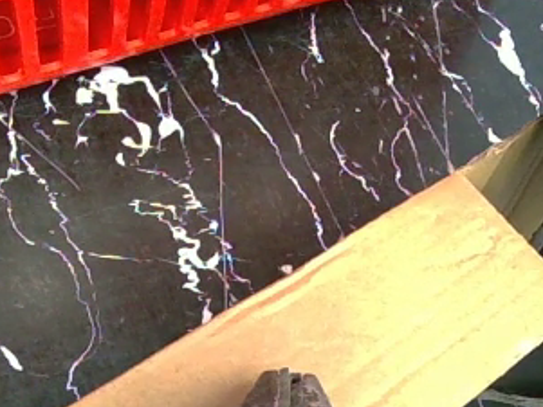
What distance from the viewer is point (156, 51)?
301 mm

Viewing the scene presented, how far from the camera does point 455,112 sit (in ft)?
1.06

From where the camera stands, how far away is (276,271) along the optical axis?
26.5cm

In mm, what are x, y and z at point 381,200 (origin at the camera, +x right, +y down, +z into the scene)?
(45, -1, 292)

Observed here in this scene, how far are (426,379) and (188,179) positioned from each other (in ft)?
0.48

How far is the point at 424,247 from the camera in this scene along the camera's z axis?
17.6 centimetres

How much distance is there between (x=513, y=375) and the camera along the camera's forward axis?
224 mm

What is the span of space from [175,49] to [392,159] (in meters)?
0.10

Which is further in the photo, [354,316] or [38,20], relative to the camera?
[38,20]

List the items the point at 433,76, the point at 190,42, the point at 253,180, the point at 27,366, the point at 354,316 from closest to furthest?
the point at 354,316, the point at 27,366, the point at 253,180, the point at 190,42, the point at 433,76

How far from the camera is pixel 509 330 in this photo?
6.56 inches

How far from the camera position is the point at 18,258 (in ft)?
0.80

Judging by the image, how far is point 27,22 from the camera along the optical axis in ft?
0.76

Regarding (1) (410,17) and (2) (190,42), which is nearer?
(2) (190,42)

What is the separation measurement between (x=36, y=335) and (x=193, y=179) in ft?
0.27

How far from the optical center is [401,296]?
16.6cm

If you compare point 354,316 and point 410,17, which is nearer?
point 354,316

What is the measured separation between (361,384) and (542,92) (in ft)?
0.79

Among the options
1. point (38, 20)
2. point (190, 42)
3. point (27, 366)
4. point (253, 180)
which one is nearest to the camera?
point (27, 366)

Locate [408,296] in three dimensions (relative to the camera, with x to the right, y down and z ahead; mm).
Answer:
(33, 22, 167)

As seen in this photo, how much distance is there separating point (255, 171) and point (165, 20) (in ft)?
0.21

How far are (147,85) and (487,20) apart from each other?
17.5 cm

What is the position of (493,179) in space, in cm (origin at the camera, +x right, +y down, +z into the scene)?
(6.3, -0.7, 20.1)
